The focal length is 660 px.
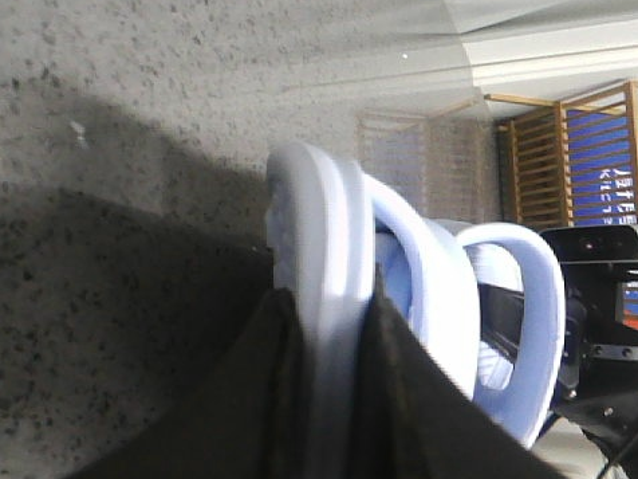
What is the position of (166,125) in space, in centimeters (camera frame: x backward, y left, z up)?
(-19.1, 4.4, 3.3)

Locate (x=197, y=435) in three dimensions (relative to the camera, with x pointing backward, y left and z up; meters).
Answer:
(-0.073, 0.013, -0.021)

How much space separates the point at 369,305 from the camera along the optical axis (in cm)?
11.8

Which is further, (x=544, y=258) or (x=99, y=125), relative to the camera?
(x=544, y=258)

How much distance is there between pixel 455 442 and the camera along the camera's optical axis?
2.92 inches

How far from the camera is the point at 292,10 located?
0.294m

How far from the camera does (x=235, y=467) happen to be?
6.6 cm

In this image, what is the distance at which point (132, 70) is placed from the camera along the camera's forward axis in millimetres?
176

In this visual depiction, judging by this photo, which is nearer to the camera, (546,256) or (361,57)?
(546,256)

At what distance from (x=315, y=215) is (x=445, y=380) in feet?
0.137

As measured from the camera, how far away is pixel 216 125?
0.220m

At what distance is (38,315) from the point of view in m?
0.143

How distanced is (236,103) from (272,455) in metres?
0.179

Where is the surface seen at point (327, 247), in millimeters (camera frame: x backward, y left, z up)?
(-117, -2, -1)

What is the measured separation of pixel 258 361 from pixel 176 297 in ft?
0.332

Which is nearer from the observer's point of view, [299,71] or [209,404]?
[209,404]

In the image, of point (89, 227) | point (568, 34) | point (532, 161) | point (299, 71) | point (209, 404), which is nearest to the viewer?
point (209, 404)

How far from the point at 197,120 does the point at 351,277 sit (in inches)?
4.36

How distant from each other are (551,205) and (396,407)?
50.39 inches

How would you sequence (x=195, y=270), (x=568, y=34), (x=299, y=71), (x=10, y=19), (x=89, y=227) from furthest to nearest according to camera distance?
(x=568, y=34), (x=299, y=71), (x=195, y=270), (x=89, y=227), (x=10, y=19)

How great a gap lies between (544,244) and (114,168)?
0.152 metres

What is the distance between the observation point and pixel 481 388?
0.266 metres

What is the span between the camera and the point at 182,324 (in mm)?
195
